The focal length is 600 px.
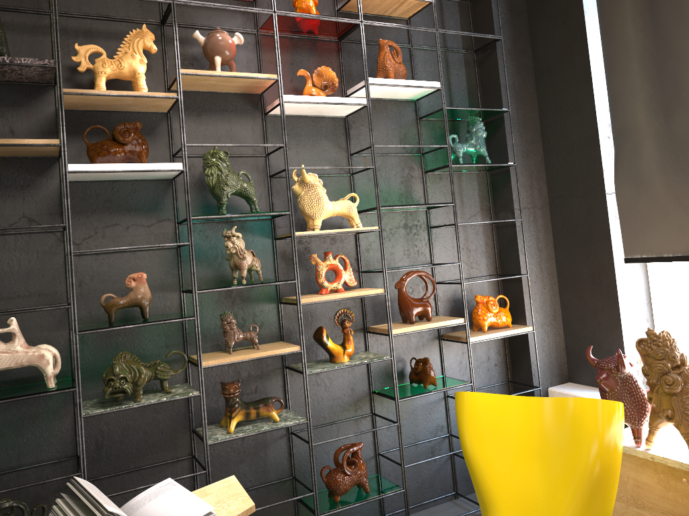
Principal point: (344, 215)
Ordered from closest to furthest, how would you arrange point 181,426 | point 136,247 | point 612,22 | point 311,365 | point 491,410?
point 491,410
point 136,247
point 181,426
point 311,365
point 612,22

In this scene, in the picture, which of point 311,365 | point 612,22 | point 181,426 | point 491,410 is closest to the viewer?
point 491,410

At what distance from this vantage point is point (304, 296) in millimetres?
3068

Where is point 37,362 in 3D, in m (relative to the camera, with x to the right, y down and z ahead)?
(-1.25, 0.60, 2.41)

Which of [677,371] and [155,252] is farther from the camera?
[155,252]

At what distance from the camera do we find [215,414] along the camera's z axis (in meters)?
2.93

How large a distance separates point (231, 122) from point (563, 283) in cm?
227

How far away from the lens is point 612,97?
11.1 feet

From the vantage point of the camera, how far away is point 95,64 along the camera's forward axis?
8.83 ft

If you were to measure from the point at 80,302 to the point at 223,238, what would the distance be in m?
0.73

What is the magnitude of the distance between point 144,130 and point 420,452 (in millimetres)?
2336

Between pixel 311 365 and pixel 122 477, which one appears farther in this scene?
pixel 311 365

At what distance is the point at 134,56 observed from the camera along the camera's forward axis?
2732mm

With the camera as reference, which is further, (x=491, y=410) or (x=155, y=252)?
(x=155, y=252)

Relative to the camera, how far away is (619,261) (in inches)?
135

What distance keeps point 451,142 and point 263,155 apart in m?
1.26

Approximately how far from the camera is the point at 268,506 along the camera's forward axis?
2.73 meters

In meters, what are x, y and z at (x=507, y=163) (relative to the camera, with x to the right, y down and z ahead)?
(0.99, -0.31, 3.60)

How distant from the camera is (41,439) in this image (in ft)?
8.47

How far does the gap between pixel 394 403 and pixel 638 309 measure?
5.00ft

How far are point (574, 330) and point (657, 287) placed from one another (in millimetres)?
539

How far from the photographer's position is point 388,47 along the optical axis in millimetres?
3345

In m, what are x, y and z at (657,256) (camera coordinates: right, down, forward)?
(1.67, 0.22, 3.18)
